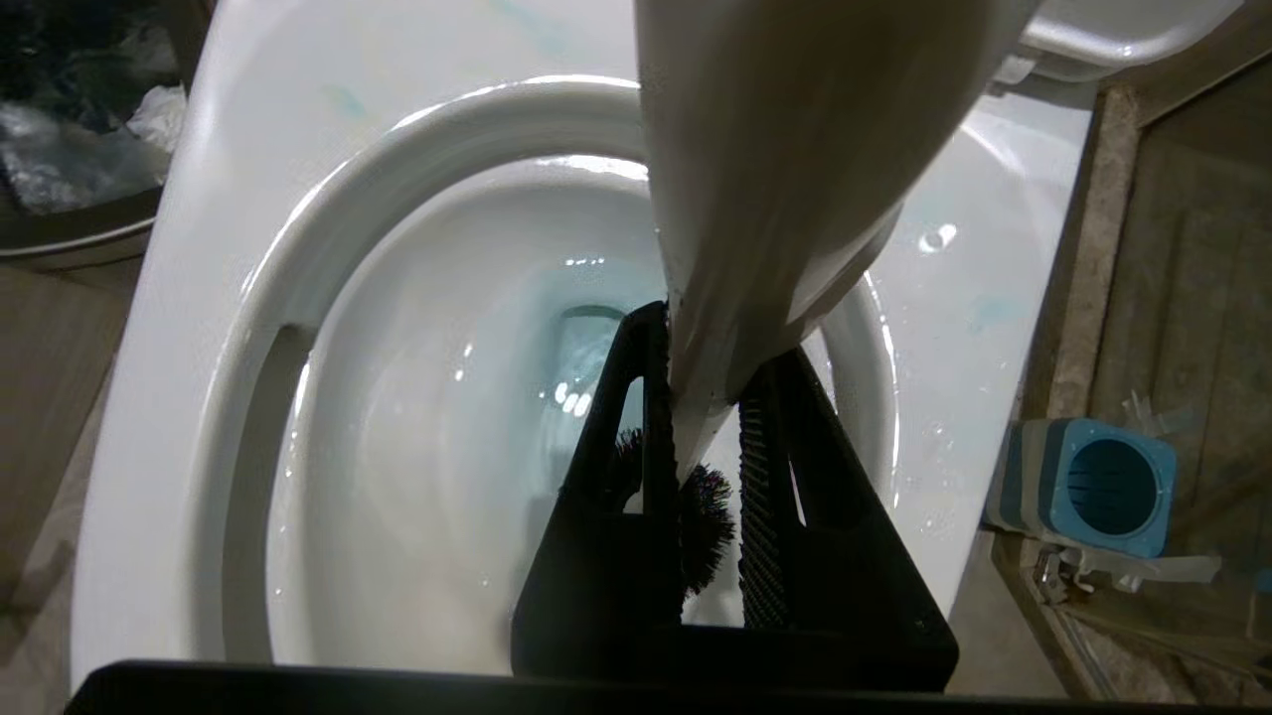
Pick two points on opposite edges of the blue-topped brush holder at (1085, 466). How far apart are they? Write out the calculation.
Actual size ≈ 10.1 cm
Endpoints: (1072, 540), (1094, 420)
Size in the image = √((1094 - 1072)² + (540 - 420)²) = 122 px
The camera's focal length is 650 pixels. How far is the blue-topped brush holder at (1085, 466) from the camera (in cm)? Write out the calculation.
Depth = focal length · actual size / size in the image = 650 · 10.1 / 122 = 53.8 cm
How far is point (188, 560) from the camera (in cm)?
25.3
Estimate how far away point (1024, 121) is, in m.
0.297
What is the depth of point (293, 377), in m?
0.315
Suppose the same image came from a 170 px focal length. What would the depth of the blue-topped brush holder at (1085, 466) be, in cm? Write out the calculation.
Depth = focal length · actual size / size in the image = 170 · 10.1 / 122 = 14.1 cm
